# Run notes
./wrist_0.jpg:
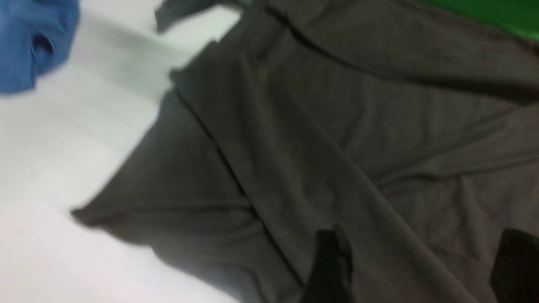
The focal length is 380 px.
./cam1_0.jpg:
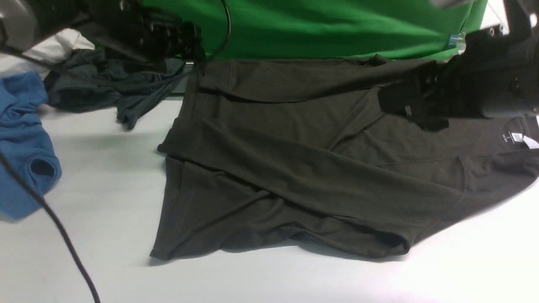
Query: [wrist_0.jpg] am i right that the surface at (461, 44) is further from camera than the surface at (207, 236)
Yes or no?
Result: yes
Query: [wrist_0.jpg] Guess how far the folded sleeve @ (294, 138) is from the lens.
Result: around 46.3 cm
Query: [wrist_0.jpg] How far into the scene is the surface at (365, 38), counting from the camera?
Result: around 53.0 cm
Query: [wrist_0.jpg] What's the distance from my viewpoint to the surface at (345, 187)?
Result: around 42.3 cm
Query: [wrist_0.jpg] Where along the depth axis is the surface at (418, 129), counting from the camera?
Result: around 45.2 cm
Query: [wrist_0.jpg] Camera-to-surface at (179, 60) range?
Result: around 54.3 cm
